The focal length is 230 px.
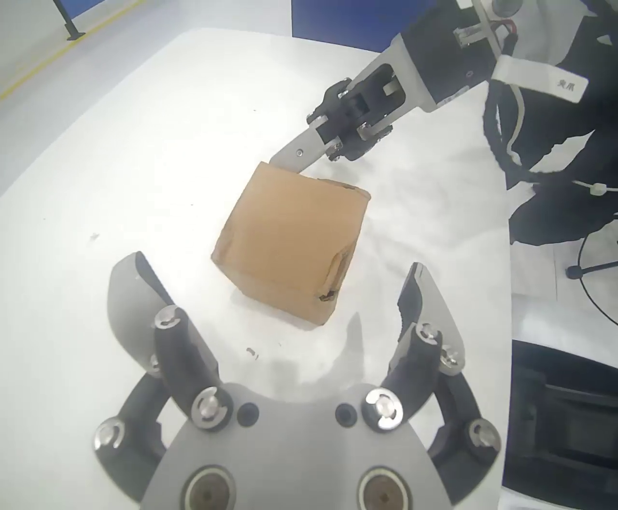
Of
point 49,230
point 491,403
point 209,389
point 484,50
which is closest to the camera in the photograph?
point 209,389

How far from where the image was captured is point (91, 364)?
0.188 m

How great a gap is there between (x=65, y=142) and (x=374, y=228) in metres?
0.436

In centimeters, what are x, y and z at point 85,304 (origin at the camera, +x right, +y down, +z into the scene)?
(-20.5, 4.7, 21.0)

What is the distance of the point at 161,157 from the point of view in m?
0.288

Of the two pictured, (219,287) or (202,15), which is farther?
(202,15)

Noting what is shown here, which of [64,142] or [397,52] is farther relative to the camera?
[64,142]

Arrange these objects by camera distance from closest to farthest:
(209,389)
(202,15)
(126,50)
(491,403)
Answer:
(209,389), (491,403), (126,50), (202,15)

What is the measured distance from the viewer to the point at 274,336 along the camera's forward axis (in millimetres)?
195

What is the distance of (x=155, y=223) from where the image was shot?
24.7 centimetres

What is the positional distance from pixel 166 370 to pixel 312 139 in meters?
0.153

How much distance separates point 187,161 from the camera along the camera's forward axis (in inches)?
11.18

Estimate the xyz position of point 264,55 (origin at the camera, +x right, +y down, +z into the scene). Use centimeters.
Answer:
(-6.2, -34.6, 38.6)

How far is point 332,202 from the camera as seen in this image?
14.7 centimetres

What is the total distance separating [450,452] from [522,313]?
0.701 meters

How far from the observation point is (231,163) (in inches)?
11.07

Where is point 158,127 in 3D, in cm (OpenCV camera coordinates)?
(-19.8, -17.7, 31.1)

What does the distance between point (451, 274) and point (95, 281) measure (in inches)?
13.70

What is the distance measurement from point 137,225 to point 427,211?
1.037ft

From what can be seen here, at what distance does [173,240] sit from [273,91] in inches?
10.65

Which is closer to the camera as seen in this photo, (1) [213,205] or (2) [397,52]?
(2) [397,52]

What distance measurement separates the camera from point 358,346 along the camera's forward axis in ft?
0.627

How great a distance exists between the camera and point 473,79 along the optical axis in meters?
0.131
